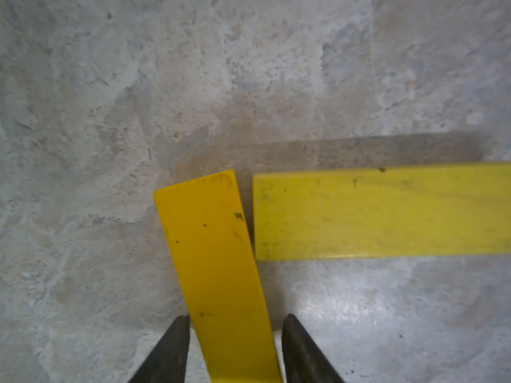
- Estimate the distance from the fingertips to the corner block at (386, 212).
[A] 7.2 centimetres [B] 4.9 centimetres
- [A]
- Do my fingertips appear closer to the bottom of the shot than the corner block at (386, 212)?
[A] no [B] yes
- [B]
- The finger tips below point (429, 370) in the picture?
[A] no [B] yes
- [A]
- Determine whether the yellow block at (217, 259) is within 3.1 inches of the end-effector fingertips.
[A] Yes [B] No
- [A]
